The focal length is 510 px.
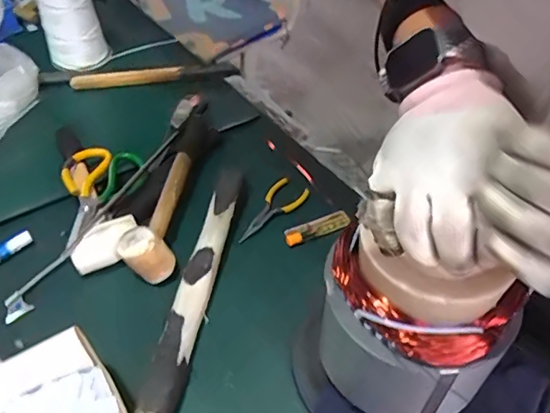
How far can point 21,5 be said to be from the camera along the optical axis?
101.3 cm

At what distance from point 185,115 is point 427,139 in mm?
541

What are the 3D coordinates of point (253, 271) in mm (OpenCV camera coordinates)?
(-25, 76, 596)

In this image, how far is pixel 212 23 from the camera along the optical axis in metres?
1.595

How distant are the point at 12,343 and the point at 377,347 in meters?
0.386

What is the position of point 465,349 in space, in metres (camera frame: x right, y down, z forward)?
(0.137, 0.102, 0.364)

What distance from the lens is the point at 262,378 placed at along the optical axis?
0.490m

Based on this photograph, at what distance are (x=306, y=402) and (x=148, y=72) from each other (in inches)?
24.19

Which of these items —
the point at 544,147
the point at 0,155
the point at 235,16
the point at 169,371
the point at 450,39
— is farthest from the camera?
the point at 235,16

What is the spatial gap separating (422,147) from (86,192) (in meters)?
0.457

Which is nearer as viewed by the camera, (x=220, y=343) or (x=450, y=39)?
(x=450, y=39)

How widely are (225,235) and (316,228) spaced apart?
113 mm

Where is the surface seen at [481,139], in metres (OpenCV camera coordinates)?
(0.117, -0.038, 0.287)

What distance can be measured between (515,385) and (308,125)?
1.576 metres

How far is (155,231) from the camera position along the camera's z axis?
1.882ft

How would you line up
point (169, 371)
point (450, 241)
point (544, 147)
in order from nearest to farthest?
point (544, 147), point (450, 241), point (169, 371)

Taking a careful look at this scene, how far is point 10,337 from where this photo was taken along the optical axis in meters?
0.540

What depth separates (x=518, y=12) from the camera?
282 mm

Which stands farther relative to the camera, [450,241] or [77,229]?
[77,229]

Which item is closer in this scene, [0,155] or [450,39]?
[450,39]

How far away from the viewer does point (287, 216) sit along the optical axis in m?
0.653

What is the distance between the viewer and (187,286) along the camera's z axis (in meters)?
0.543

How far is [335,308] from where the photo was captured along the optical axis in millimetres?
408
